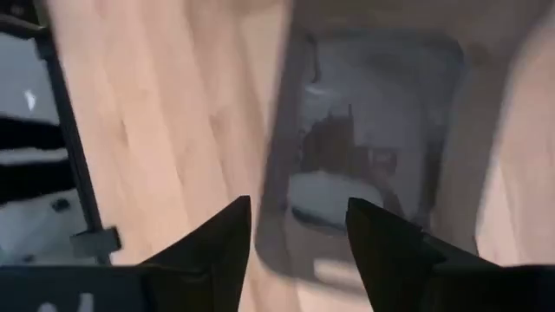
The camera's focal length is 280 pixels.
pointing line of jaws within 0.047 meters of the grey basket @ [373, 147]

No

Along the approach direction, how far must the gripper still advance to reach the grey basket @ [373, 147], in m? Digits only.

0.127

